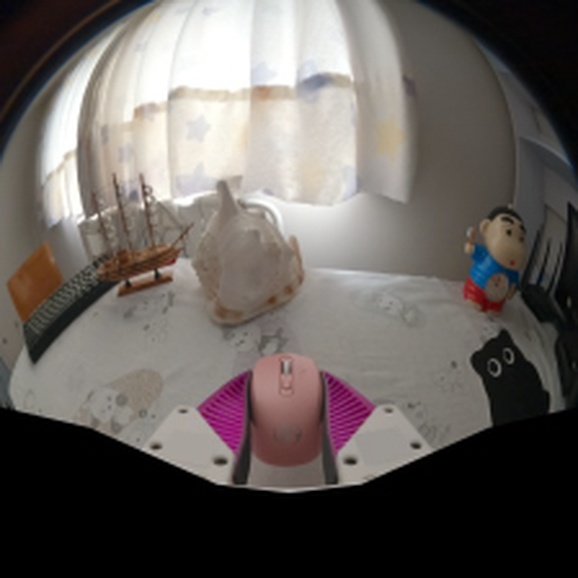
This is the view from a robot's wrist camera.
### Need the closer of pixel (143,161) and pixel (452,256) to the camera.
pixel (143,161)

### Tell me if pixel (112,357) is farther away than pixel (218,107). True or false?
false

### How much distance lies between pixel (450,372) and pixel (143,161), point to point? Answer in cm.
89.8 centimeters

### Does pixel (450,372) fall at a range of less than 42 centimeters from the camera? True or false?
true

